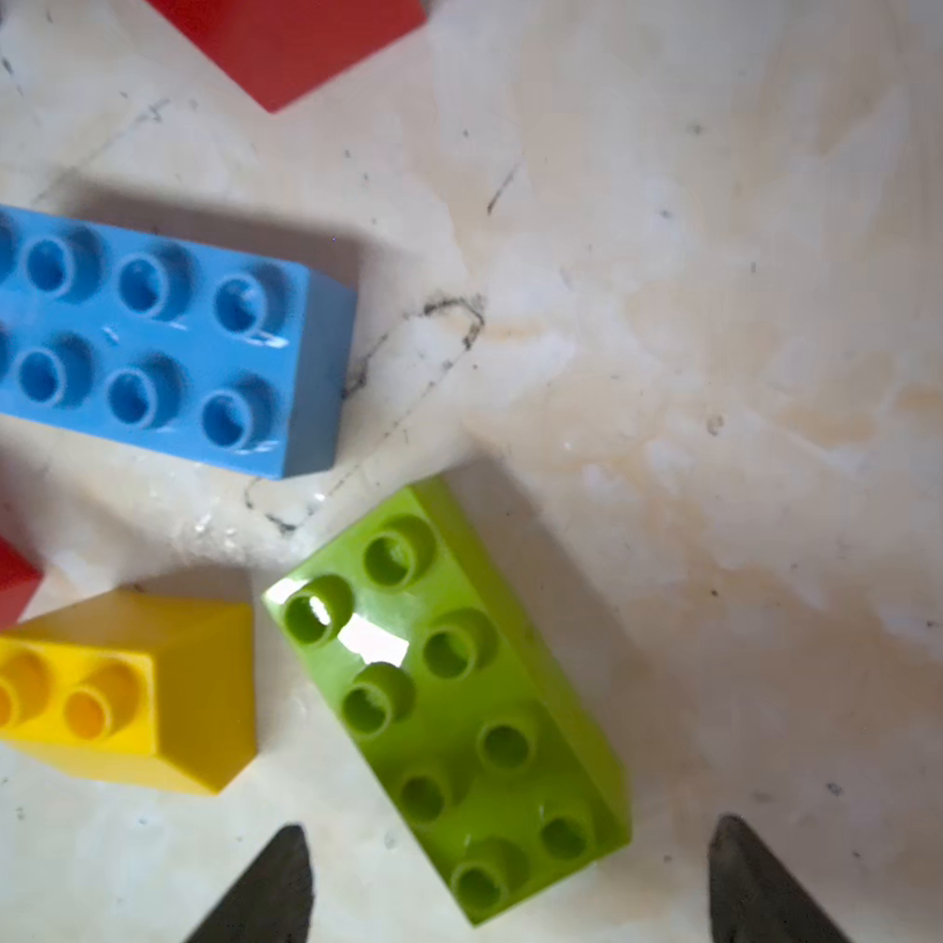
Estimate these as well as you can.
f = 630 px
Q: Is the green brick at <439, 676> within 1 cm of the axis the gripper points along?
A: no
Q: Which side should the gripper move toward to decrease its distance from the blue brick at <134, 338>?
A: left
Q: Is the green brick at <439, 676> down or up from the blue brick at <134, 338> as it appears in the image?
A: down
